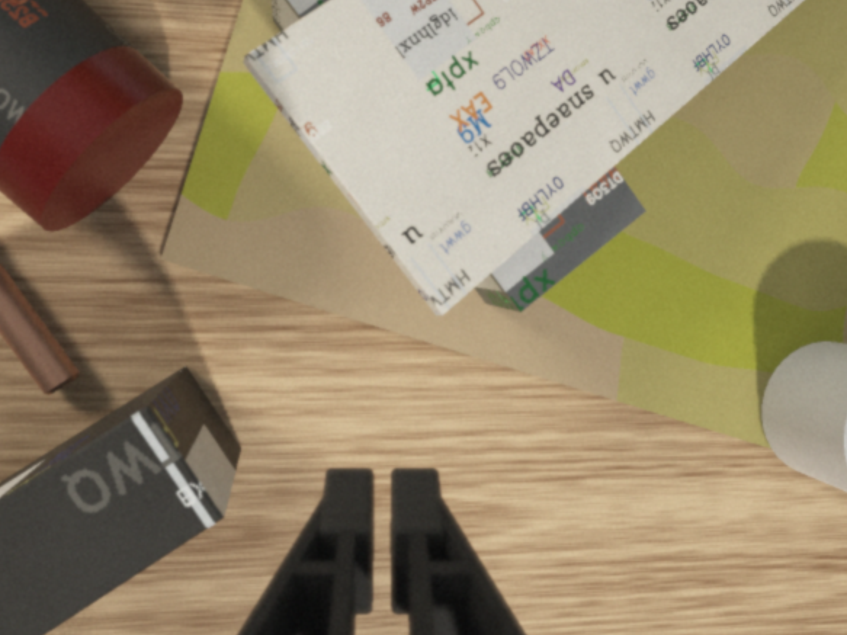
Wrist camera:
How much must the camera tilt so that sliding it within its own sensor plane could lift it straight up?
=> 78 deg
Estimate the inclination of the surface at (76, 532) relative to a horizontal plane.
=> 0 deg
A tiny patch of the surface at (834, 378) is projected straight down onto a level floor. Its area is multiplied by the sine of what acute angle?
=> 0 deg
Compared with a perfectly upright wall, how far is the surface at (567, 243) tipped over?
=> 90 deg
